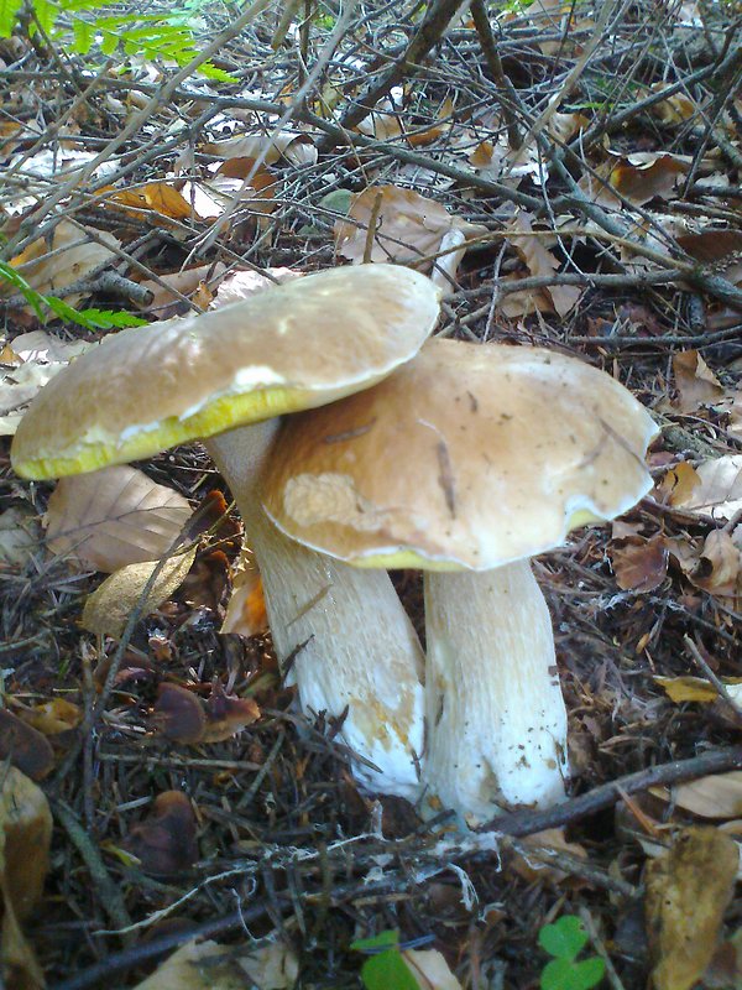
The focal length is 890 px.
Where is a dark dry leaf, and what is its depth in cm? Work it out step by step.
Position in the image: (166, 837)
Edge pixels: (153, 875), (179, 791)
Apparent span = √((179 - 153)² + (875 - 791)²) = 88 px
True span ≈ 2.9 cm
Distance from the camera = focal length · true span / apparent span = 890 · 2.9 / 88 = 29.3 cm
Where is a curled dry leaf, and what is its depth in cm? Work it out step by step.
Position in the image: (397, 227)
Edge pixels: (335, 227), (485, 228)
Apparent span = √((485 - 335)² + (228 - 227)²) = 150 px
True span ≈ 8.4 cm
Distance from the camera = focal length · true span / apparent span = 890 · 8.4 / 150 = 49.8 cm
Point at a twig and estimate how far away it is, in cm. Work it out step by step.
Position in the image: (94, 866)
Edge pixels: (58, 801), (127, 927)
Apparent span = √((127 - 58)² + (927 - 801)²) = 144 px
True span ≈ 4.6 cm
Distance from the camera = focal length · true span / apparent span = 890 · 4.6 / 144 = 28.4 cm
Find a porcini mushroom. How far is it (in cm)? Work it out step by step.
Position in the image: (217, 410)
Edge pixels: (194, 317), (417, 785)
Apparent span = √((417 - 194)² + (785 - 317)²) = 518 px
True span ≈ 15.6 cm
Distance from the camera = focal length · true span / apparent span = 890 · 15.6 / 518 = 26.8 cm
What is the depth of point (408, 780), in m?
0.339
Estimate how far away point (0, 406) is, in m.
0.422
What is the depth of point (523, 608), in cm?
31.6
